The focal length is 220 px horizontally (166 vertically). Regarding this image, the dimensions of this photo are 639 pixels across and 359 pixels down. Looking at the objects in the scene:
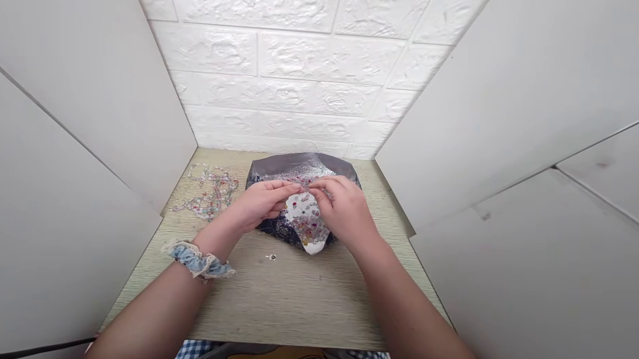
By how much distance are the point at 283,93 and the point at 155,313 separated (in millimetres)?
405

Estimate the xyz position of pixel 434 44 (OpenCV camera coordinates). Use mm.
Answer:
(146, -234, 311)

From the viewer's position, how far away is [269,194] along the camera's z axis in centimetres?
26.6

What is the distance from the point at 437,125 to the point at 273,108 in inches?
10.06

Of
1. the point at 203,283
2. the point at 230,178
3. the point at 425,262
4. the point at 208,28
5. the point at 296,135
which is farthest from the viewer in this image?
the point at 296,135

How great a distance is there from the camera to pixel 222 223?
0.770ft

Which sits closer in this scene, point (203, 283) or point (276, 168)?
point (203, 283)

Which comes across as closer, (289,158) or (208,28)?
(208,28)

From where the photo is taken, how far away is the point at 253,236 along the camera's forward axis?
0.33m

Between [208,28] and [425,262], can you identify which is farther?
[425,262]

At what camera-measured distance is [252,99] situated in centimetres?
35.8

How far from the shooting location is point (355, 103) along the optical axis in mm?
387

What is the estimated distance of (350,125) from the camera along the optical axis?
429mm

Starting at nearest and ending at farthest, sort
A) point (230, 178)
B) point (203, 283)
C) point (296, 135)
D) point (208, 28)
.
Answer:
point (203, 283)
point (208, 28)
point (230, 178)
point (296, 135)

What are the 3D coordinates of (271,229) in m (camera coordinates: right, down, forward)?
(-0.072, 0.099, 0.328)

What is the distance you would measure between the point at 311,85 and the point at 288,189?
22.7 centimetres

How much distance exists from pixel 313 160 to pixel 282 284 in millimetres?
275

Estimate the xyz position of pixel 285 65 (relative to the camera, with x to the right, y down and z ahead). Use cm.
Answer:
(-4.9, -22.1, 31.1)

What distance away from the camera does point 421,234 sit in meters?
0.37

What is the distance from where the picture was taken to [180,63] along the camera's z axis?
0.29 meters

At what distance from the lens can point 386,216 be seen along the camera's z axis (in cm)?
41.2

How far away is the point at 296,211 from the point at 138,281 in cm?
25.0

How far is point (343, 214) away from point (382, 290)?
0.11m
